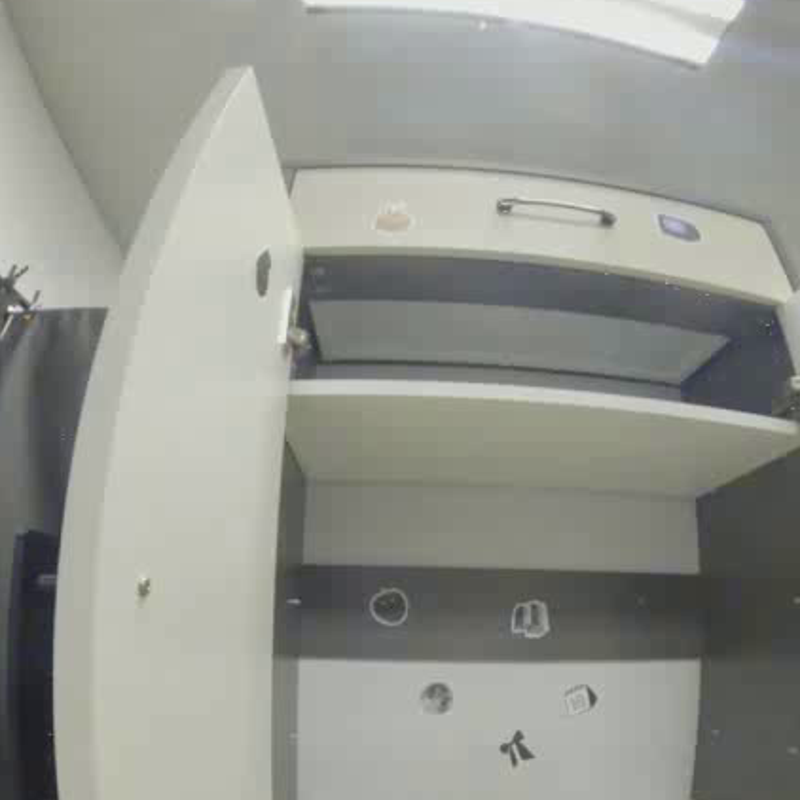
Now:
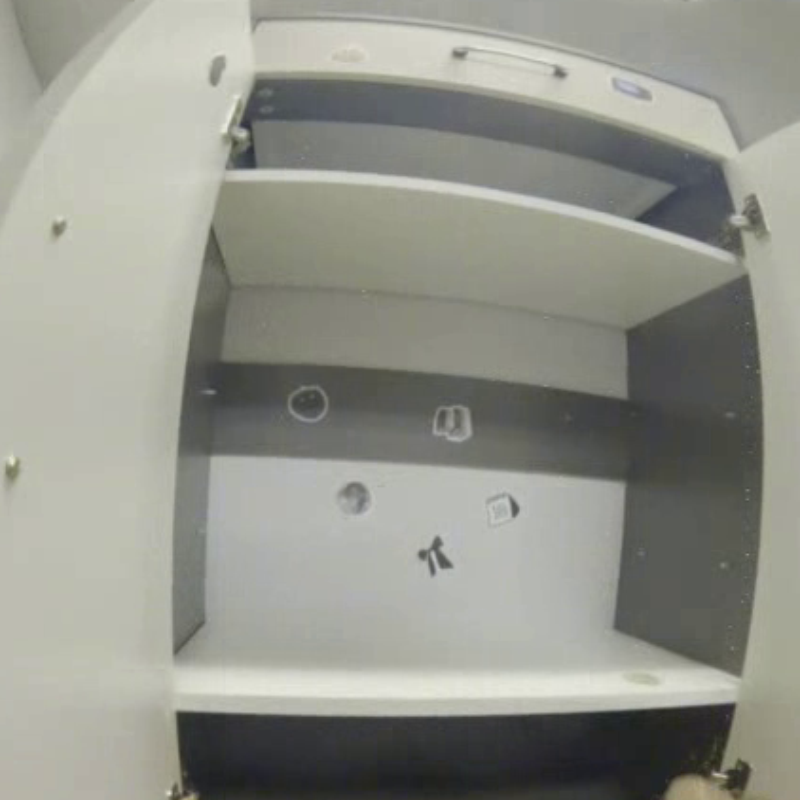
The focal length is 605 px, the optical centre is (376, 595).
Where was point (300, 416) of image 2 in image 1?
[382, 619]
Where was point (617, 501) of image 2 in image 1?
[692, 679]
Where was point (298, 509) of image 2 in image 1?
[383, 712]
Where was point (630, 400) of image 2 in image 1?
[702, 574]
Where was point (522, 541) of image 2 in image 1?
[600, 729]
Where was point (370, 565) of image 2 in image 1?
[454, 764]
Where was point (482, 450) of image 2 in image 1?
[559, 643]
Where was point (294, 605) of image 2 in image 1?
[383, 797]
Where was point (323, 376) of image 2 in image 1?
[401, 577]
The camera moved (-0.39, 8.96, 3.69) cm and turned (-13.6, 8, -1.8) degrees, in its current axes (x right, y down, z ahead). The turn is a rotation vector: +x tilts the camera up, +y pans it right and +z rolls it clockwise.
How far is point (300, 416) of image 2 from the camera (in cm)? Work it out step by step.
Same point in image 1: (382, 619)
Lens distortion: too large to triangulate
Estimated depth ≈ 64.3 cm
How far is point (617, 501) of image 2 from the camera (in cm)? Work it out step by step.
Same point in image 1: (692, 679)
Lens distortion: too large to triangulate
Estimated depth ≈ 71.3 cm
